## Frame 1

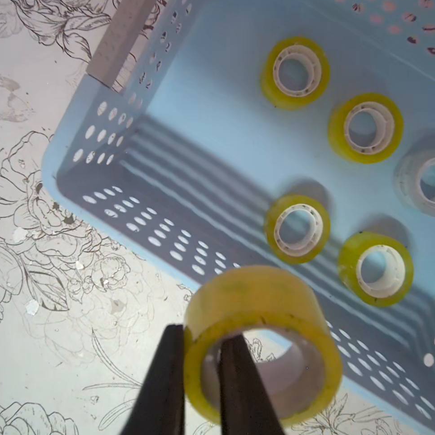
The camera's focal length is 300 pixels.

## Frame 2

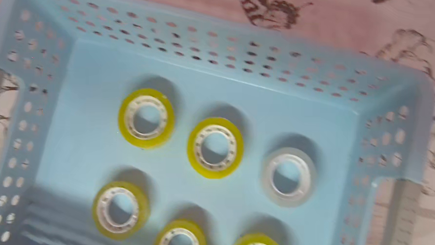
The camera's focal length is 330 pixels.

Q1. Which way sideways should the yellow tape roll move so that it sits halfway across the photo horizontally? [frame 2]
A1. Right

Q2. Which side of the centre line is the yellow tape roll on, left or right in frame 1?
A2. Right

